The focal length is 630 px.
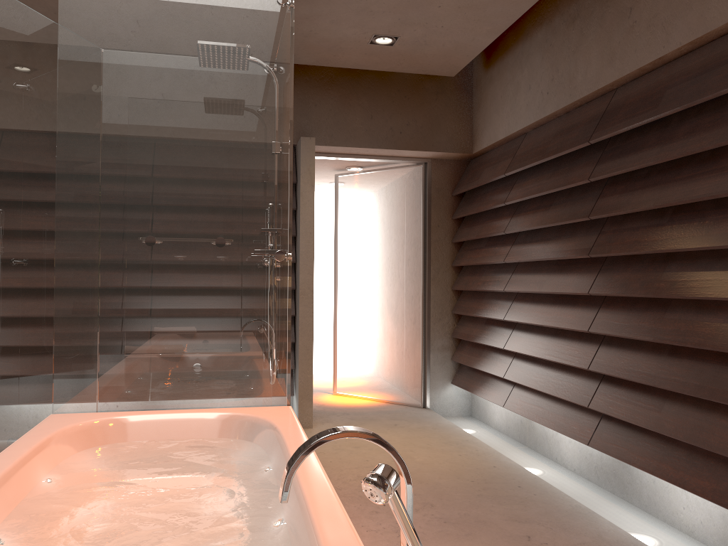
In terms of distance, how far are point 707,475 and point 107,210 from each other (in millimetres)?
2521

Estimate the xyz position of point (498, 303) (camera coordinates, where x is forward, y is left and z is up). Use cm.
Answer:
(431, -92, -21)

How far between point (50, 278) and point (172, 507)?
1684 millimetres

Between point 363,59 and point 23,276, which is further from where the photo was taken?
point 363,59

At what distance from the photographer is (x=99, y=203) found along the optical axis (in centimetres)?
243

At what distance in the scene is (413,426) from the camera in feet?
14.4

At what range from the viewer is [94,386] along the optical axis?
7.92 ft

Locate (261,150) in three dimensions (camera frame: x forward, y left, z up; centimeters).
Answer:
(256, 41, 50)

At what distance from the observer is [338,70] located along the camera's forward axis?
4646mm

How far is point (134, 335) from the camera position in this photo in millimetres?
2448

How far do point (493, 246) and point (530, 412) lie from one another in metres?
1.23

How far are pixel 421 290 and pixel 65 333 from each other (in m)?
3.12

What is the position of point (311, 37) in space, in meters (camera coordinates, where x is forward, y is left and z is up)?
(3.86, 0.32, 1.44)

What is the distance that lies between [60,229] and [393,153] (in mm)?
2920

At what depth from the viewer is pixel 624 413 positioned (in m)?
2.88

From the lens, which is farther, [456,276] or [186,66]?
[456,276]

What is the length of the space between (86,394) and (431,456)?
6.54 ft

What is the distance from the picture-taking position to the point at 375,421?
4.56 m

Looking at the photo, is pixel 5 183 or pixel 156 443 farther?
pixel 5 183

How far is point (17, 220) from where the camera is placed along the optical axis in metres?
2.70

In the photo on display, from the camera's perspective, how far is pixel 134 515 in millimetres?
1579

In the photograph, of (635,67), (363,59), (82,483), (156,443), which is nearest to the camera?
(82,483)

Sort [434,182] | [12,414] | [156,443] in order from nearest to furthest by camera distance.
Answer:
[156,443], [12,414], [434,182]
